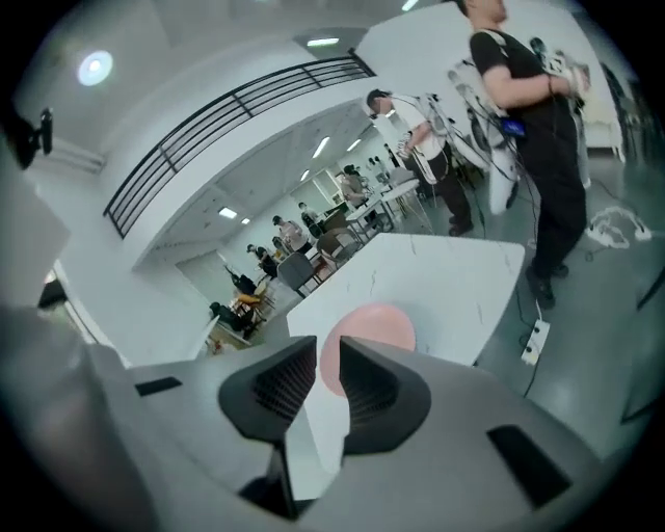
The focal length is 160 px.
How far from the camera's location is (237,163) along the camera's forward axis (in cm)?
204.5

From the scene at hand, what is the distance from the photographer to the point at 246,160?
101.66 inches

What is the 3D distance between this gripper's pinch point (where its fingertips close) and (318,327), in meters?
0.510

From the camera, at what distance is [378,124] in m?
2.614

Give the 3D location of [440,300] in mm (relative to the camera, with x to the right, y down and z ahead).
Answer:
(282, 98, 356)

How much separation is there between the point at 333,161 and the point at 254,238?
3832 millimetres

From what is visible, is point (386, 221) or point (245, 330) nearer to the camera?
point (386, 221)

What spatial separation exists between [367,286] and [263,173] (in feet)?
14.255

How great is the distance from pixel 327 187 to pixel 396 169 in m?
3.141

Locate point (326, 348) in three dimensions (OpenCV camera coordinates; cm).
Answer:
(-1.4, 24.1, 41.1)

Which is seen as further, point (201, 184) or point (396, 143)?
point (396, 143)

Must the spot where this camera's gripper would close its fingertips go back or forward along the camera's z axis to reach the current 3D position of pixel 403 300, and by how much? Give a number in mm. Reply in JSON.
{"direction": "forward", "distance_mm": 329}

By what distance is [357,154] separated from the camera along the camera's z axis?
17.144 ft

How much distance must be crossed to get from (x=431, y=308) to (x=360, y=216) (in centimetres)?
249.6

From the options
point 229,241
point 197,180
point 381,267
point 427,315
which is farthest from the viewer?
point 229,241

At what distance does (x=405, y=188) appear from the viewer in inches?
62.80

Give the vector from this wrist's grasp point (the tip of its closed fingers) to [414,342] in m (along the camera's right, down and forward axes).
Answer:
(0.173, 0.107, 0.170)

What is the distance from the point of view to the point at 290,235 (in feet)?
10.852

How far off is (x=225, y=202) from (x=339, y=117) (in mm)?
3661

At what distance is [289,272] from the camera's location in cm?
181.7

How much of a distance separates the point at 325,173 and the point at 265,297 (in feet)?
14.716

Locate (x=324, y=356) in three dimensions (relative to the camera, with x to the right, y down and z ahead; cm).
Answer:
(-1.9, 25.5, 39.0)

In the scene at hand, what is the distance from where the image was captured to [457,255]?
418mm

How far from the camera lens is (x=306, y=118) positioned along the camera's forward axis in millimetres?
2066

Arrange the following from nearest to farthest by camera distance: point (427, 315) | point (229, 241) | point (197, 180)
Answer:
1. point (427, 315)
2. point (197, 180)
3. point (229, 241)

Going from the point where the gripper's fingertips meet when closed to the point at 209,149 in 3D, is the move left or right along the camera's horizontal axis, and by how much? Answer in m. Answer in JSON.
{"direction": "left", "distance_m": 1.792}

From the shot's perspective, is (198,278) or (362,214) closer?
(362,214)
